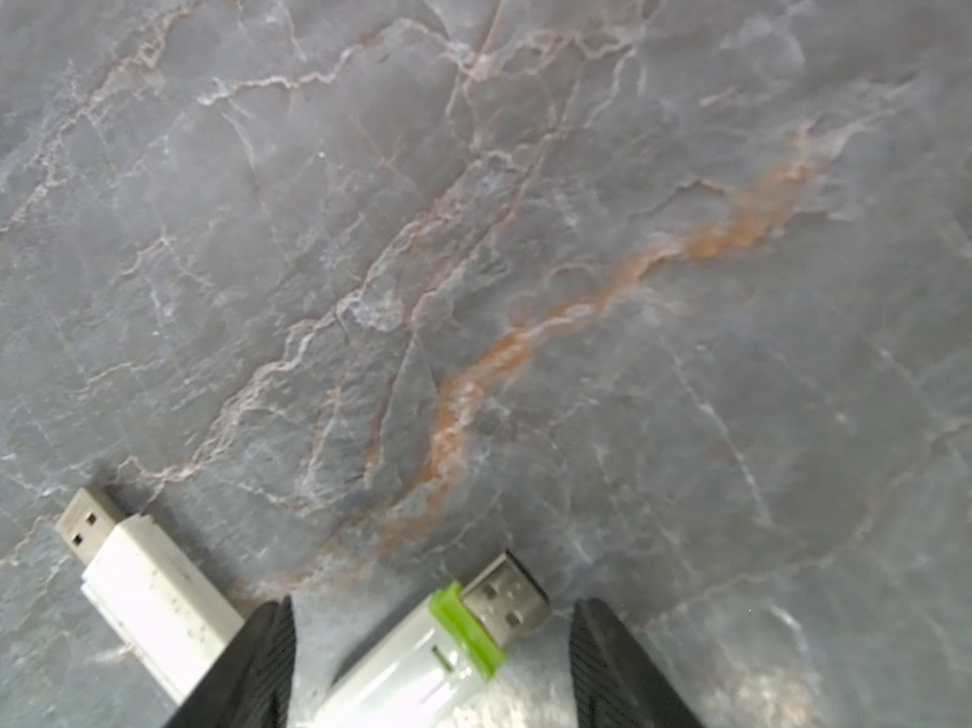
Q1. In the end effector's frame, what displacement reaches the white usb drive near <441, 652>? Use a full sentence.
A1. The three-part move needed to put the fingertips on the white usb drive near <441, 652> is 1 millimetre right, 7 millimetres down and 0 millimetres forward.

